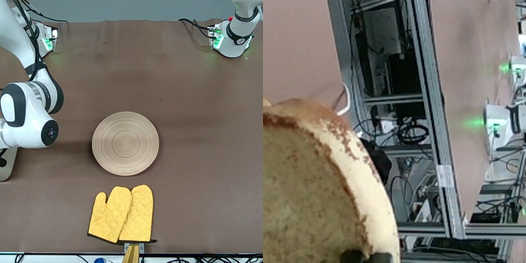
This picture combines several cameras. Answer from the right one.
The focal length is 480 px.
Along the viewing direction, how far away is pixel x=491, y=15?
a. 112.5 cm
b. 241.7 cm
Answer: b.
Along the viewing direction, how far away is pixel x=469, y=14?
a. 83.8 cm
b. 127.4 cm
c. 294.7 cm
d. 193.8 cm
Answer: d.
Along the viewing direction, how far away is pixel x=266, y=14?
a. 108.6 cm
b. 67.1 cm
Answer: b.
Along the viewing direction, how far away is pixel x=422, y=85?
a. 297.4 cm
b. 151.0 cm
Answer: b.
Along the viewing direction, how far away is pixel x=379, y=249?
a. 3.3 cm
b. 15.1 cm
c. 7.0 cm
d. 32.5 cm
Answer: b.
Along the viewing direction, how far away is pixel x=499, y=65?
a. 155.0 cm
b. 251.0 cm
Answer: b.
